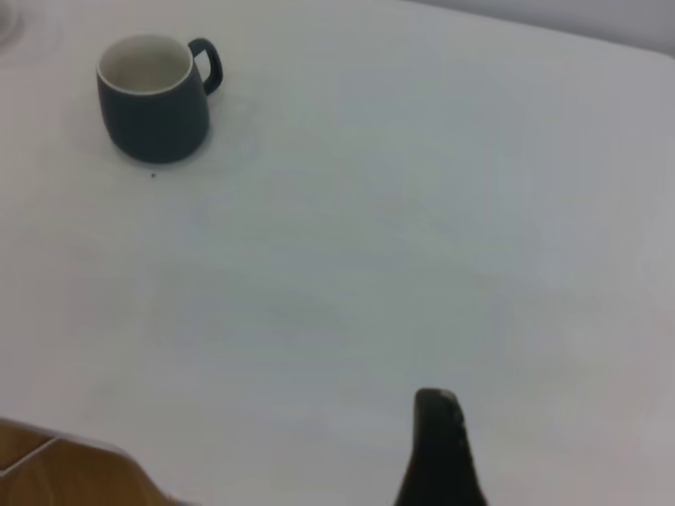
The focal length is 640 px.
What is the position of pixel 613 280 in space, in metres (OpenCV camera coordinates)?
(0.241, 0.019, 0.554)

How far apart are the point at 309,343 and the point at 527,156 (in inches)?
11.43

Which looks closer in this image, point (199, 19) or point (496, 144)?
point (496, 144)

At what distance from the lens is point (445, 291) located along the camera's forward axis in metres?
0.540

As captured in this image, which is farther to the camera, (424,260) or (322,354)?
(424,260)

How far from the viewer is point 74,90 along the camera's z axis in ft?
2.113

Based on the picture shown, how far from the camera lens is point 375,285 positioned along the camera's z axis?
540mm

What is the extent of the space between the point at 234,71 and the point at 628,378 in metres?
0.471

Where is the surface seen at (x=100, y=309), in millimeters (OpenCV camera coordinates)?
(-185, 41, 517)

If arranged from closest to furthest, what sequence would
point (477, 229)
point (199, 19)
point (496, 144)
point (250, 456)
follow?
point (250, 456)
point (477, 229)
point (496, 144)
point (199, 19)

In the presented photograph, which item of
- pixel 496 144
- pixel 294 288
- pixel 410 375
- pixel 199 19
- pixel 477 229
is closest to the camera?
pixel 410 375

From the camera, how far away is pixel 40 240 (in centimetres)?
54.9

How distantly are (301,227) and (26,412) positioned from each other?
0.259 m

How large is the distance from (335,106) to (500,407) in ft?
1.100

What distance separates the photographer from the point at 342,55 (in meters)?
0.691

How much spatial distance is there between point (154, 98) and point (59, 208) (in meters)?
0.132

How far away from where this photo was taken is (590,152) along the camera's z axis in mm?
632

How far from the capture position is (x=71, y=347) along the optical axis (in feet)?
1.637

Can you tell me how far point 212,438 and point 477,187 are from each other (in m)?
0.327

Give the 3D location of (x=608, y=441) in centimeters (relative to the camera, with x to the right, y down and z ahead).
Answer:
(20.4, 13.5, 47.9)

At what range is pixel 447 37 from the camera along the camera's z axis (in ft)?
2.342

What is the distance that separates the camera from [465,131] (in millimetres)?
640

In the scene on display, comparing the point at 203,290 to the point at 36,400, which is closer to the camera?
the point at 36,400
